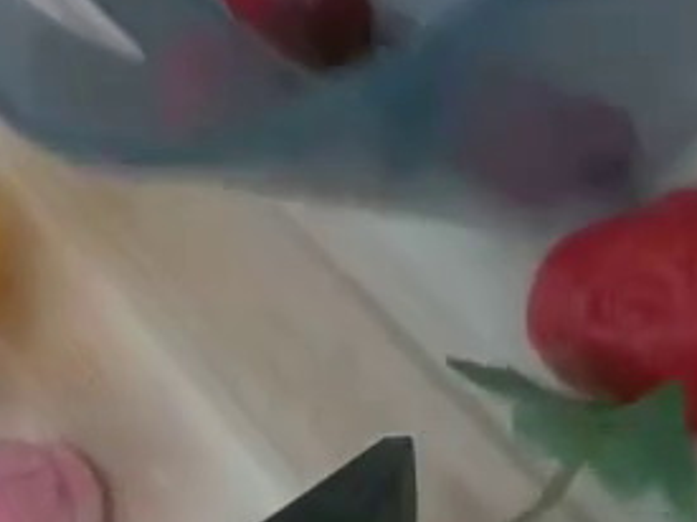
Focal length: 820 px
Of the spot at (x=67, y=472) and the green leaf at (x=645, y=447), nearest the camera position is the green leaf at (x=645, y=447).
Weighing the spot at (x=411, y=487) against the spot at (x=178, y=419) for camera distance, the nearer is the spot at (x=411, y=487).
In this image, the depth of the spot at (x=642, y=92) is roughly 11.9 centimetres.
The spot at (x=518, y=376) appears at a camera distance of 12.6 centimetres.
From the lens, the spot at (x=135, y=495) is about 15.9 centimetres away.
